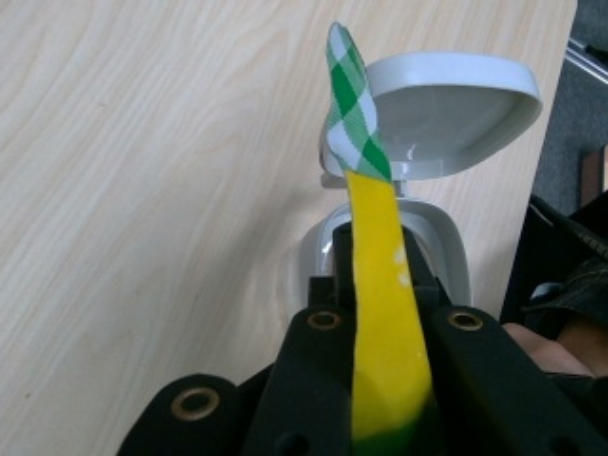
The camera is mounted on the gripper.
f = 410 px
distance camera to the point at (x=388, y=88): 122 mm.
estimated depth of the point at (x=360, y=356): 65 mm.
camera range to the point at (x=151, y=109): 285 mm.
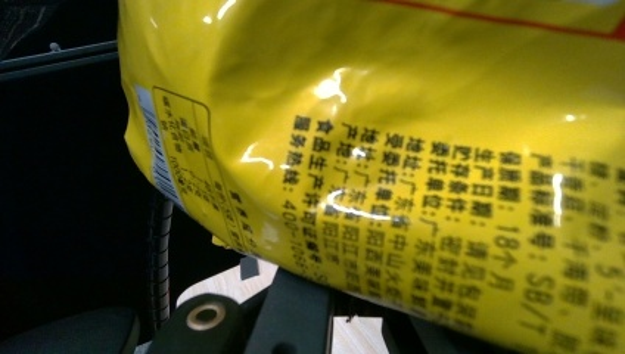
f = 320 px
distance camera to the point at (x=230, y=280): 362 mm.
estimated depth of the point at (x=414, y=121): 58 mm.
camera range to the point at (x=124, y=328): 258 mm.
